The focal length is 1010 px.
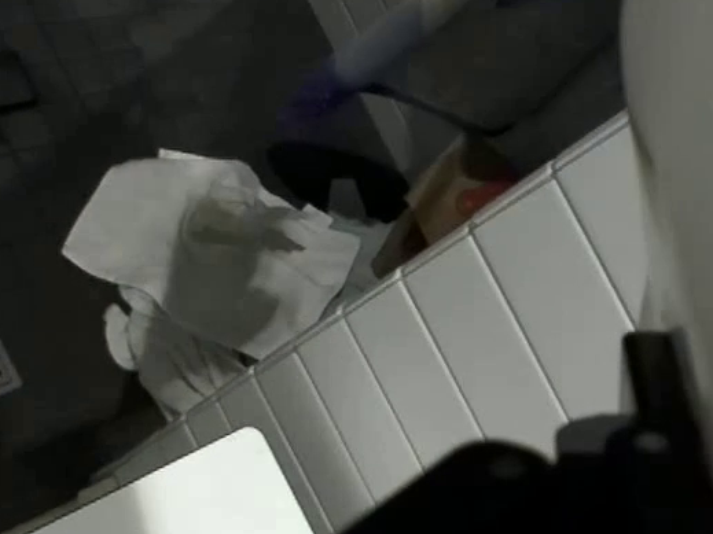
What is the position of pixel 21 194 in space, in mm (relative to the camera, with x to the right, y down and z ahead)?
(-373, -82, 1243)

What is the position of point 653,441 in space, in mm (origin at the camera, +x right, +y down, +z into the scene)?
(38, 22, 124)

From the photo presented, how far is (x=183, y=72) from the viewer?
141.6cm

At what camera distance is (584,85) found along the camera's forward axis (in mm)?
1164

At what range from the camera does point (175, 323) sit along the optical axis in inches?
48.00

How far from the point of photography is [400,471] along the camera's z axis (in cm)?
67.8

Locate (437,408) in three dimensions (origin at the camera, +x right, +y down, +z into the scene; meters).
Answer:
(0.051, 0.088, 0.624)

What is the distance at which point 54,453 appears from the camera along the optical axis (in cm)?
113.9

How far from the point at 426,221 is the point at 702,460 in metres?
1.08

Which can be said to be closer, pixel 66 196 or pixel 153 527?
pixel 153 527

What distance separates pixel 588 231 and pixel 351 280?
82.3cm

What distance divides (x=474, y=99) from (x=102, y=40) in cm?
48.8

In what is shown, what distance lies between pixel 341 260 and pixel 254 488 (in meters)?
0.64

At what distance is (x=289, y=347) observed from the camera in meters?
0.74

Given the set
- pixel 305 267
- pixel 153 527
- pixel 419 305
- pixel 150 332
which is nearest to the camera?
pixel 419 305

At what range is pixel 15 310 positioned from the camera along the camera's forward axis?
1184mm

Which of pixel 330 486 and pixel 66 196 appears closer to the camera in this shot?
pixel 330 486

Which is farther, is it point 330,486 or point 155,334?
point 155,334

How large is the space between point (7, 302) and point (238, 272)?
249 mm

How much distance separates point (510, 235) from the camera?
526mm

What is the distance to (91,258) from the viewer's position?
1.24m

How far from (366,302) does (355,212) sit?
0.79m

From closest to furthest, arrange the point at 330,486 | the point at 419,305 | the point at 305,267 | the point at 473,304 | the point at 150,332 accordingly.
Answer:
1. the point at 473,304
2. the point at 419,305
3. the point at 330,486
4. the point at 150,332
5. the point at 305,267
